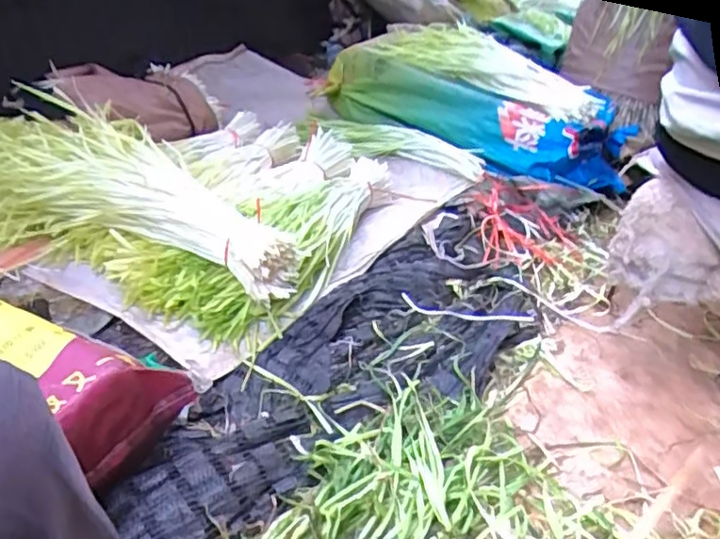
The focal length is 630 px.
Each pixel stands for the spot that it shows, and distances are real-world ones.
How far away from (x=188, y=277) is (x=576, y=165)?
37.52 inches

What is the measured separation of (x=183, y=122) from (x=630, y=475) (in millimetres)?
1090

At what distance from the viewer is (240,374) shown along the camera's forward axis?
882mm

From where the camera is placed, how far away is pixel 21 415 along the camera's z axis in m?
0.165

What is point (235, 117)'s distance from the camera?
56.02 inches

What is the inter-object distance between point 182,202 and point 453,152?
28.57 inches

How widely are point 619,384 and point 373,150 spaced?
30.22 inches

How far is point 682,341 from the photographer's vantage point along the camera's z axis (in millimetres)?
1114

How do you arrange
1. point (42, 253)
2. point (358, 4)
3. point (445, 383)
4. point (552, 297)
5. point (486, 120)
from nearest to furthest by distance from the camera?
1. point (445, 383)
2. point (42, 253)
3. point (552, 297)
4. point (486, 120)
5. point (358, 4)

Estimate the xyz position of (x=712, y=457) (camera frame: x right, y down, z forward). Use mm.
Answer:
(498, 265, 894)

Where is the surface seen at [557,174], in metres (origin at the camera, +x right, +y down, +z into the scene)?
(0.452, -0.217, 1.452)

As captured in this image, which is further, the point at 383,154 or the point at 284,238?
the point at 383,154

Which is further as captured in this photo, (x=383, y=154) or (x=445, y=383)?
(x=383, y=154)

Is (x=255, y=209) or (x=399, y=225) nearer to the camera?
(x=255, y=209)

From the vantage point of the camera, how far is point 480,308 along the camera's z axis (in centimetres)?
107.9

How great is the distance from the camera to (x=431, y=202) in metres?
1.351

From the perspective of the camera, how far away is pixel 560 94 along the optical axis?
152.7 centimetres

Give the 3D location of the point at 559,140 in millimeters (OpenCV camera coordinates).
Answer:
(447, -288, 1421)

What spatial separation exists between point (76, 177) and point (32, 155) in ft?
0.359

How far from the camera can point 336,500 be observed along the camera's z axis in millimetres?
696

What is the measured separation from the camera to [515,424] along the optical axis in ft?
2.898

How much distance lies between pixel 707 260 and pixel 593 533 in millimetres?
444

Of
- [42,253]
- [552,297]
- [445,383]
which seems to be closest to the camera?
[445,383]
